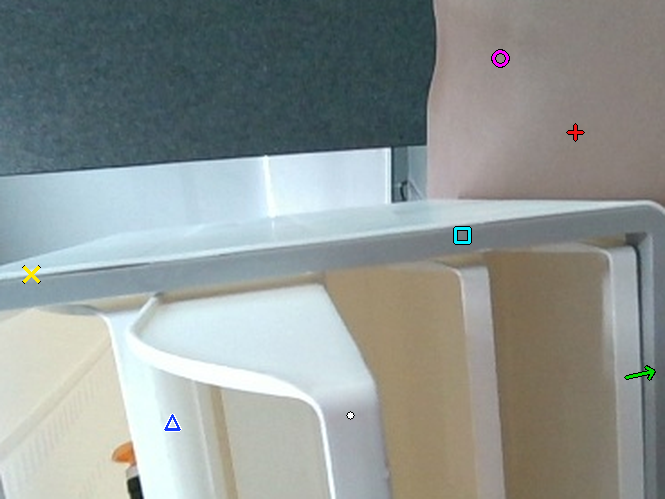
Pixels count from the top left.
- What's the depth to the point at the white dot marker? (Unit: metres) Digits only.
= 0.148
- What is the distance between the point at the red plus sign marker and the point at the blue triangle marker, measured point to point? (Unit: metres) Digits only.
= 0.259
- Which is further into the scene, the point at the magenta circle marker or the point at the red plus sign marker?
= point at the magenta circle marker
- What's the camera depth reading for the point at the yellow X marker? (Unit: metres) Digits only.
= 0.252
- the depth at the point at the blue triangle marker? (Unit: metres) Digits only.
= 0.260
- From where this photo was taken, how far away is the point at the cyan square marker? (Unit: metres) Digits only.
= 0.265
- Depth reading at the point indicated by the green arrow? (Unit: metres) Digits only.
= 0.284
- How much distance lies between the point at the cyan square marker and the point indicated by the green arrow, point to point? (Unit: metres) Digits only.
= 0.107
